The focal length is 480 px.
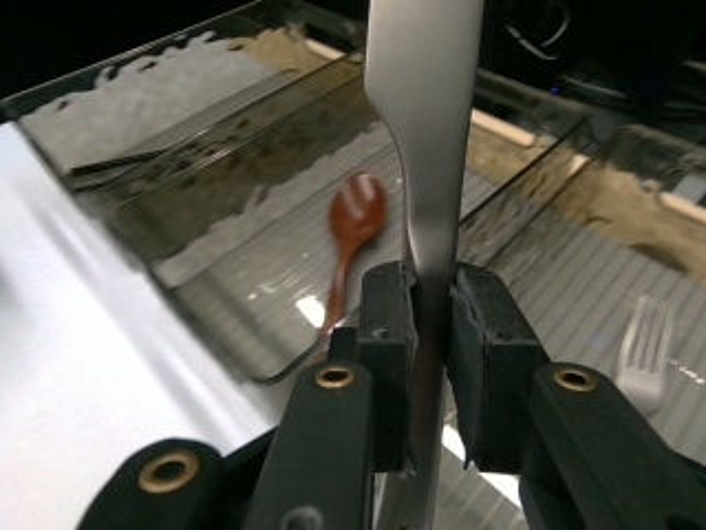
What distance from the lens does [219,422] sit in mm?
265

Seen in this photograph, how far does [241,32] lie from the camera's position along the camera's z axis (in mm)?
471

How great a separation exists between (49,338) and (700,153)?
1.359ft

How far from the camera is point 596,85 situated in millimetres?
1557

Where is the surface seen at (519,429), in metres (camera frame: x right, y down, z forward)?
(0.026, 0.025, 0.072)

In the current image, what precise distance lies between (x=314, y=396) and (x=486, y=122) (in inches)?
13.55

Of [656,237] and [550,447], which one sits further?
[656,237]

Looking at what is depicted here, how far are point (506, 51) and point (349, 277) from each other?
4.481 ft

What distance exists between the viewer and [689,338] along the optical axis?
26.7cm

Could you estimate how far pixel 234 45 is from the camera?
1.551ft

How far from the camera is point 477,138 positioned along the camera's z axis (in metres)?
0.38

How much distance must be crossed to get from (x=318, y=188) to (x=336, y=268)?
0.10m

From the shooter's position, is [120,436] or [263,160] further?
[263,160]

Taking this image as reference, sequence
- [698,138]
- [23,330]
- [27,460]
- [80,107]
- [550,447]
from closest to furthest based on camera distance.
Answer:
[550,447] < [27,460] < [23,330] < [80,107] < [698,138]

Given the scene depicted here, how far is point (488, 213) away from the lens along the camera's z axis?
0.26 m

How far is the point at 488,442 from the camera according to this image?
73 millimetres

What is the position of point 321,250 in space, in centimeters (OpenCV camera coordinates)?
(-2.2, -1.0, 34.0)

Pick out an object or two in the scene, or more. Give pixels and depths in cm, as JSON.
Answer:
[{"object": "knife", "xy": [426, 133], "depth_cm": 8.4}]
